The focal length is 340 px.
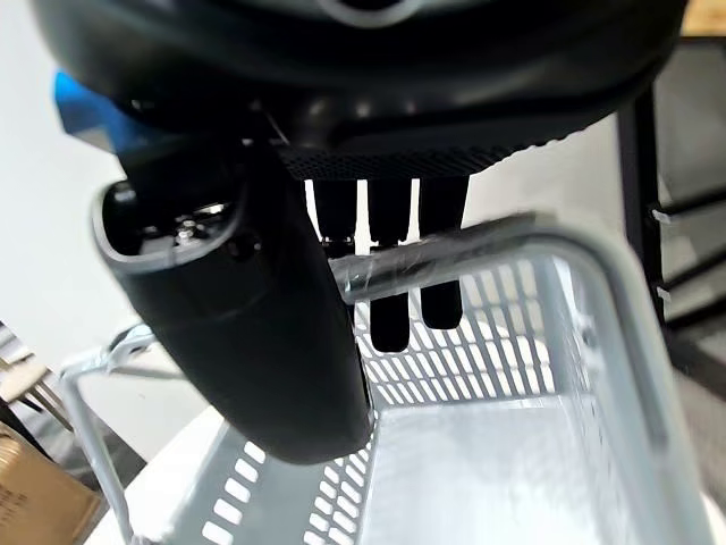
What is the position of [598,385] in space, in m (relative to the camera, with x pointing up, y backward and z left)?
(-0.030, -0.101, -0.069)

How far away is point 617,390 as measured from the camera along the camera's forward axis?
92mm

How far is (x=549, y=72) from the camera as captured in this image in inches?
1.87

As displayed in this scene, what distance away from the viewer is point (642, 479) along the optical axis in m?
0.095

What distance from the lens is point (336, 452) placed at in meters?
0.083

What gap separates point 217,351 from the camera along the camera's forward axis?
2.37 inches

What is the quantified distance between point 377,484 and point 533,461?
0.142 m

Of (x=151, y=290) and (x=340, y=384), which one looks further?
(x=340, y=384)

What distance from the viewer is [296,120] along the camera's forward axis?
0.174ft

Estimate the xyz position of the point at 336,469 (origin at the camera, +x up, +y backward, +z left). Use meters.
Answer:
(-0.159, -0.294, 0.023)

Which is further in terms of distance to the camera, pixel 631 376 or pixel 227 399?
pixel 631 376

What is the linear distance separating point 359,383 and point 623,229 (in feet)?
2.643

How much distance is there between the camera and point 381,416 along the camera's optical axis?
1.199 ft

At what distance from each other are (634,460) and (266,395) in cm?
10.3

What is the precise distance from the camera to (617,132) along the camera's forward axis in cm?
59.4

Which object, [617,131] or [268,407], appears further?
[617,131]

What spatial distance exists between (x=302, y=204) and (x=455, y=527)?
331 mm

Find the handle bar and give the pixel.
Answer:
(453, 256)
